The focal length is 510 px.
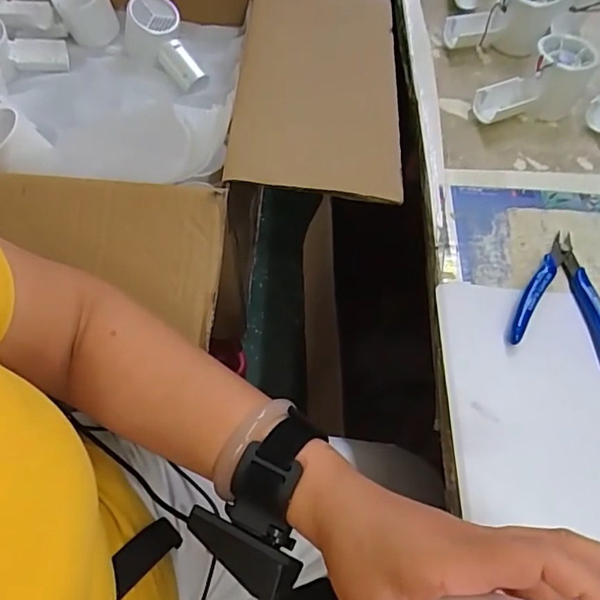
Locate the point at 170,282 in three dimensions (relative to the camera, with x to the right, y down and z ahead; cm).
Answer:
(-10.5, -1.4, 40.9)

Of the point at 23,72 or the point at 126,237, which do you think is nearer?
the point at 126,237

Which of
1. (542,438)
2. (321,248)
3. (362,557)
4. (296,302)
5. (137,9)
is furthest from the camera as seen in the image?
(296,302)

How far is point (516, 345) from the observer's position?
381 mm

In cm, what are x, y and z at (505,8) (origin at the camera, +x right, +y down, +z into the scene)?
(21.6, -30.7, 55.1)

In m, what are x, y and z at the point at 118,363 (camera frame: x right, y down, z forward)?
(-0.110, 0.039, 0.306)

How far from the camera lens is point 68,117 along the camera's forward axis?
0.55 metres

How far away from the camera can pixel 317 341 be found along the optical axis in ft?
3.53

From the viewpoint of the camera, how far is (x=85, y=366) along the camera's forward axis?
0.31 metres

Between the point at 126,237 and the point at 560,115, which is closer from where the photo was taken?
the point at 126,237

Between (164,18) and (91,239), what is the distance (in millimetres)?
306

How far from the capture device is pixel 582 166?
1.616ft

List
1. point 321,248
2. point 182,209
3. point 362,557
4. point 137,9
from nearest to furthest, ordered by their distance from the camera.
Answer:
point 362,557 < point 182,209 < point 137,9 < point 321,248

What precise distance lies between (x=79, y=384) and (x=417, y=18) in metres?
0.55

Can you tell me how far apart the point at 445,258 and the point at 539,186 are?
131mm

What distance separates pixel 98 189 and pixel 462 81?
38.6cm

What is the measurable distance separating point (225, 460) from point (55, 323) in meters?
0.13

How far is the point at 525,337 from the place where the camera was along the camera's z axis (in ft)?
1.26

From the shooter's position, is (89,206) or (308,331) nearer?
(89,206)

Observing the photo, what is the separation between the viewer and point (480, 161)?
1.591 ft

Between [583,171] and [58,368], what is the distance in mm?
483

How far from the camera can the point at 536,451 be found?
0.35 meters

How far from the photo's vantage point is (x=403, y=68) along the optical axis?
0.57 m
